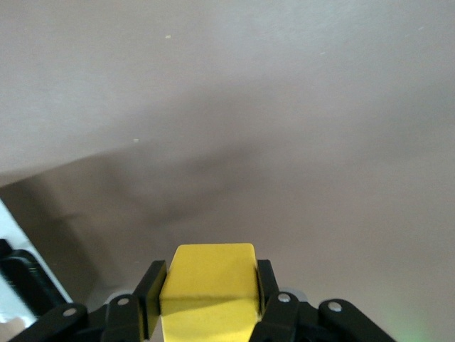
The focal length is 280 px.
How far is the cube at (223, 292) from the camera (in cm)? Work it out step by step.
True size ≈ 4.7 cm
Edge pixels: (160, 292), (259, 292)
Apparent size = 259 - 160 = 99 px
Depth = focal length * true size / apparent size = 280 * 4.7 / 99 = 13.3 cm
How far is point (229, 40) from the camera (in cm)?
35.1
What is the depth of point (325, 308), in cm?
10.4
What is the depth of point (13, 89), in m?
0.405
